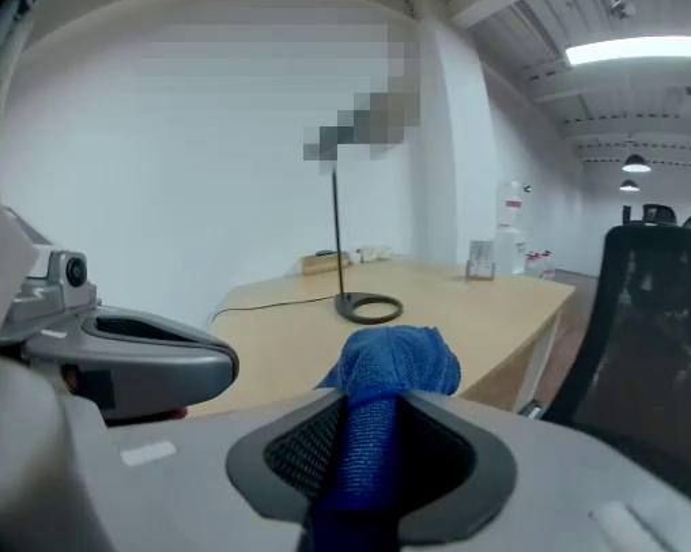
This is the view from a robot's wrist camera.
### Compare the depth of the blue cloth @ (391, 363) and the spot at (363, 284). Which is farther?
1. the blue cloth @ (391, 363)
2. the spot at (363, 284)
2. the spot at (363, 284)

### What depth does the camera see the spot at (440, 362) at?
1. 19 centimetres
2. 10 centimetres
2. 10 centimetres

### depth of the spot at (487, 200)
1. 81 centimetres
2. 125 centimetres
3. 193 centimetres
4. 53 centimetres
2. 125 centimetres

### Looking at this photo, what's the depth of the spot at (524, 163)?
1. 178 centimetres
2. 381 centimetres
1. 178 centimetres

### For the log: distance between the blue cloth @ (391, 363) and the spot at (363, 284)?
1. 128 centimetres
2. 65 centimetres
2. 65 centimetres

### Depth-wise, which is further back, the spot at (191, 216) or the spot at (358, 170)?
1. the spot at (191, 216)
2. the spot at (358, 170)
2. the spot at (358, 170)

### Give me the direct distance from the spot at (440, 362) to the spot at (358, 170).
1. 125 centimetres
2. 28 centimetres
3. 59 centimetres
1. 125 centimetres

